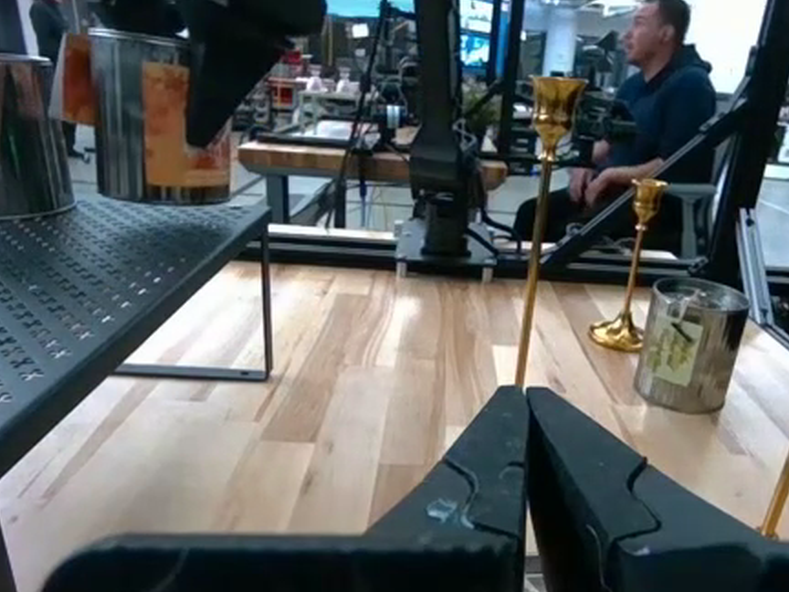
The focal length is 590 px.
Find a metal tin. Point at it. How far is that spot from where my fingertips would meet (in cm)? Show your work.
Where the fingertips would meet: pixel (527, 426), depth ≈ 11.0 cm
Metal tin: pixel (696, 318), depth ≈ 47.3 cm
Forward = object depth - fingertip depth = 47.3 - 11.0 = 36.3 cm
Right of the fingertips ≈ 17.0 cm
Down from the fingertips ≈ -2.2 cm
Straight-line distance = sqrt(forward^2 + right^2 + down^2) = sqrt(36.3^2 + 17.0^2 + (-2.2)^2) = 40.1 cm
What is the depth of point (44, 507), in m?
0.338
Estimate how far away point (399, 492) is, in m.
0.381
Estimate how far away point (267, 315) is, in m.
0.481
